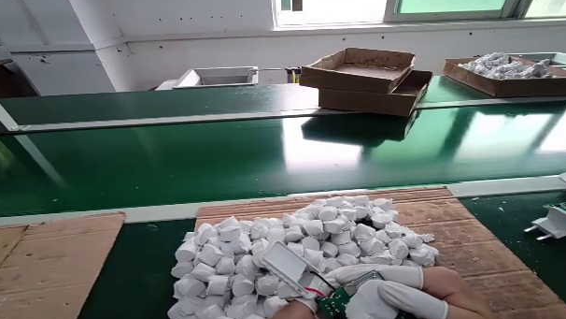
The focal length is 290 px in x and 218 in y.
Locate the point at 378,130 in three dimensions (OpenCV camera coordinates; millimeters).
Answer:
(257, -103, 784)

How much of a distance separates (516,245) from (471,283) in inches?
4.05

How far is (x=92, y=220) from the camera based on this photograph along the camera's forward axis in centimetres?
42.1

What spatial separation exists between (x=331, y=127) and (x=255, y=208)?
48.7cm

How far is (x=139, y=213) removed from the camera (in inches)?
17.30

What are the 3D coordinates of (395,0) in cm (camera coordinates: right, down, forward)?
(72.6, -135.8, 190.5)

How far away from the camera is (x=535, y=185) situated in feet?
1.518

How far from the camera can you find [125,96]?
1792 mm

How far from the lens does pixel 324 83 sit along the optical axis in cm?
78.4

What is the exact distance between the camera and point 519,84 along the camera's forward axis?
0.856m

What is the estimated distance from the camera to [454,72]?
3.520ft

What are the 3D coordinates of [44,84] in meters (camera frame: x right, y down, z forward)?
(-1.377, -0.572, 1.741)

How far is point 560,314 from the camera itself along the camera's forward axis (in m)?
0.267

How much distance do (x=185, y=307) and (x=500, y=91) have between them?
1.063 meters

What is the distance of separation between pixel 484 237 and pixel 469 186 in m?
0.134

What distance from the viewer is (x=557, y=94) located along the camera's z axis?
0.859 meters
